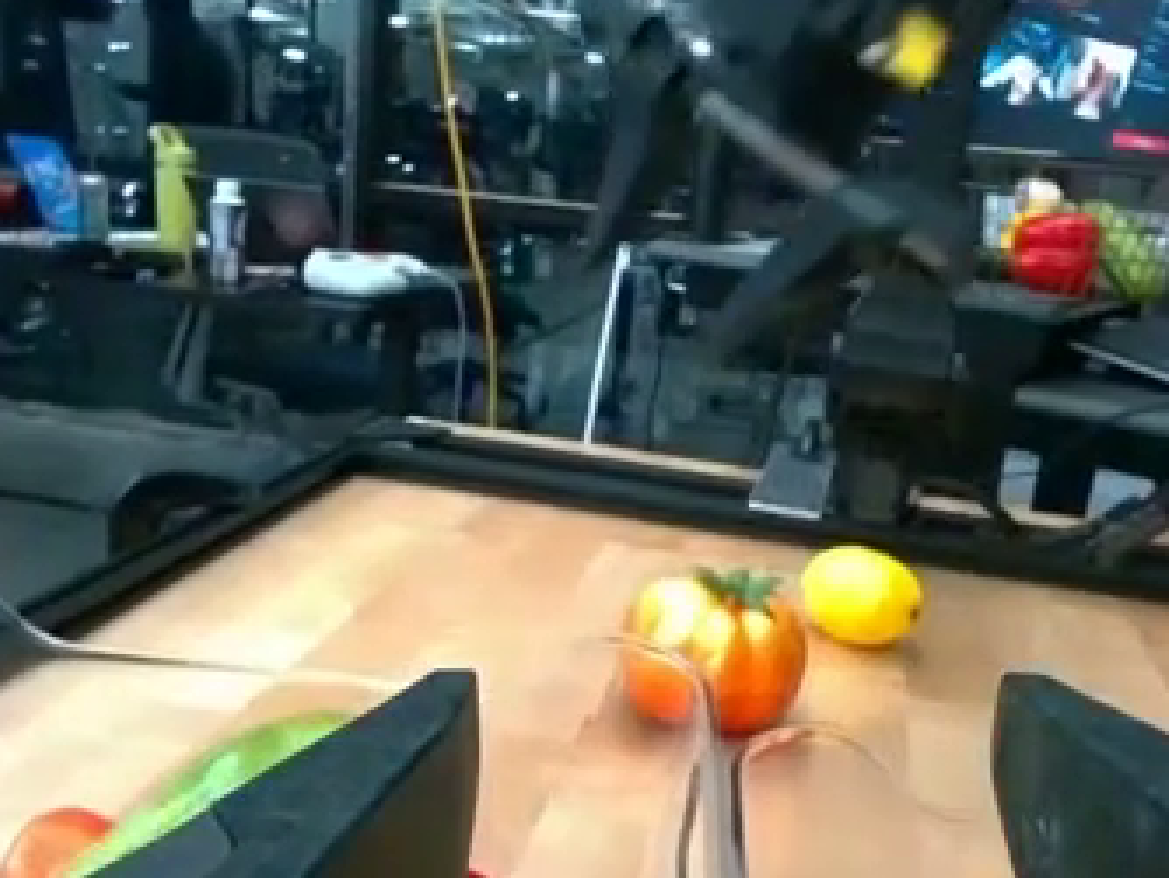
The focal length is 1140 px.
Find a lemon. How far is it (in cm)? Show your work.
Location: (859, 582)
Opposite edges: (803, 596), (922, 596)
Size in pixels = 922 - 803 = 119 px
Physical size ≈ 6.2 cm
Distance from the camera = focal length × physical size / size in pixels = 1140 × 6.2 / 119 = 59.4 cm
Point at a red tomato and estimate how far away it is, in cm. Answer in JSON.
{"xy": [33, 844], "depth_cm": 31.0}
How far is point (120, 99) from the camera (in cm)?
304.6
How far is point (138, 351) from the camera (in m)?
3.591
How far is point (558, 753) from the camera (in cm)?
46.7
